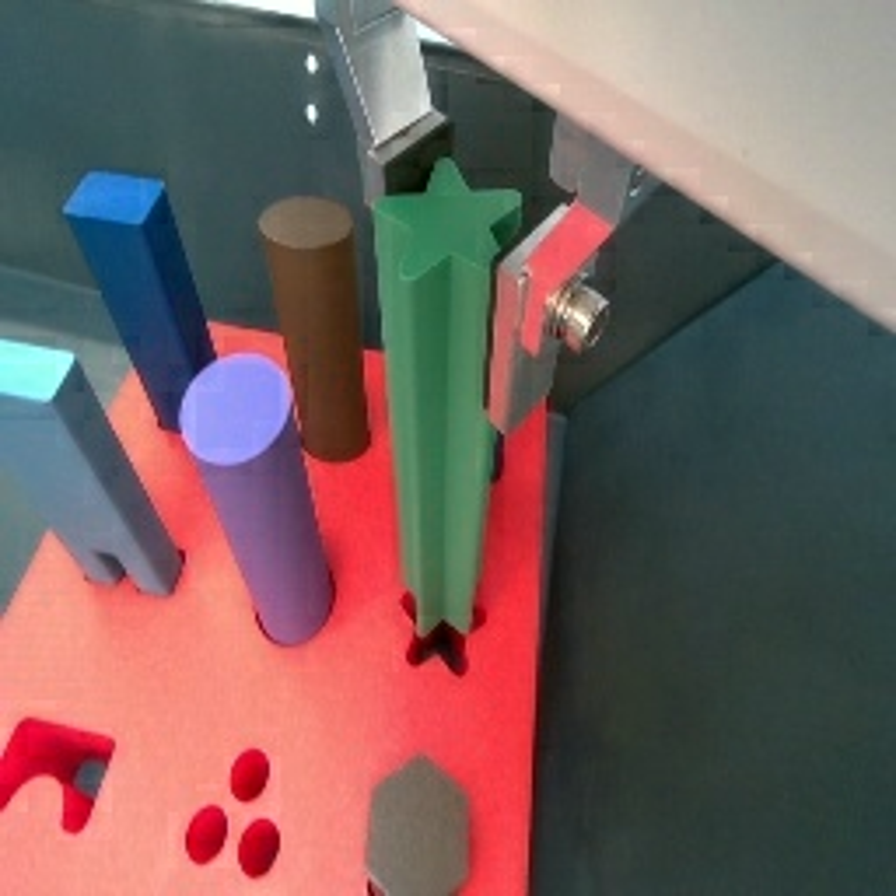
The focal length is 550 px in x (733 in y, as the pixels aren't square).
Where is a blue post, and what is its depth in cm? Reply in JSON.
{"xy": [127, 229], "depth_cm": 20.1}
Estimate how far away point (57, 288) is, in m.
0.399
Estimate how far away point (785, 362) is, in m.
0.246
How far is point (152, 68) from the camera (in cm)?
31.1
